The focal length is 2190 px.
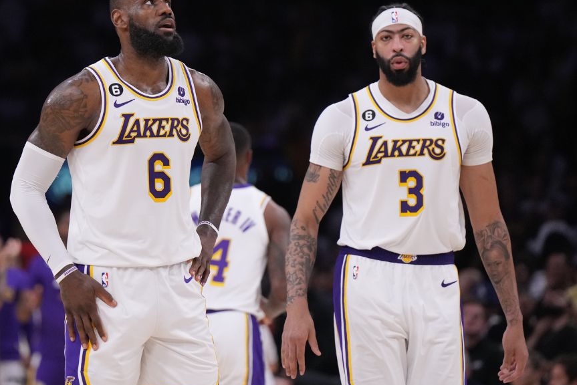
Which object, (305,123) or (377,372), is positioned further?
(305,123)

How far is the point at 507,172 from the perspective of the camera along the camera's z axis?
25.3m

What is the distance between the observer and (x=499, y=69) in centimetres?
2816

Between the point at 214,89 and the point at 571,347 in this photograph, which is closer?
the point at 214,89

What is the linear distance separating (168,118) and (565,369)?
5.87m

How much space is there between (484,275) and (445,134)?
1229cm

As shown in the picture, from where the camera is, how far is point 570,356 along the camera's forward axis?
1531 cm

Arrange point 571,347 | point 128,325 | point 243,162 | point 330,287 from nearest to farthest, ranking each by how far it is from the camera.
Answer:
point 128,325 < point 243,162 < point 571,347 < point 330,287

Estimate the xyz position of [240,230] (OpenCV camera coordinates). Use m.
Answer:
(-0.29, 0.23, 13.20)

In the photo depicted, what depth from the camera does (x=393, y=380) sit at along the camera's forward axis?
10344 millimetres

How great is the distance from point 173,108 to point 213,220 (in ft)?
2.88

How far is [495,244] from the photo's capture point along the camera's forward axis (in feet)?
35.9

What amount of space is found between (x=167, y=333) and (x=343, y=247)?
63.9 inches

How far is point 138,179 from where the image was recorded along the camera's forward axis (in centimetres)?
971

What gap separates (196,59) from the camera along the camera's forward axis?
103ft

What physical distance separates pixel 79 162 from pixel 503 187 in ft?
50.1

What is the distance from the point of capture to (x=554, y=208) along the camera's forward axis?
2328 centimetres

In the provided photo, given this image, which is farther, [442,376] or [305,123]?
[305,123]

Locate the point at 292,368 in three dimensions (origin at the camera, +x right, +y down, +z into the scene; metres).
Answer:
(0.02, 0.82, 10.16)

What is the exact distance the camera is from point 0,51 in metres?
31.8

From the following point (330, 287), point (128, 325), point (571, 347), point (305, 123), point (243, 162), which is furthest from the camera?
point (305, 123)

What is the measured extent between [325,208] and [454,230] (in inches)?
27.7

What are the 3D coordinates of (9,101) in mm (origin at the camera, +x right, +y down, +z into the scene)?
(-3942, -1287, 30895)
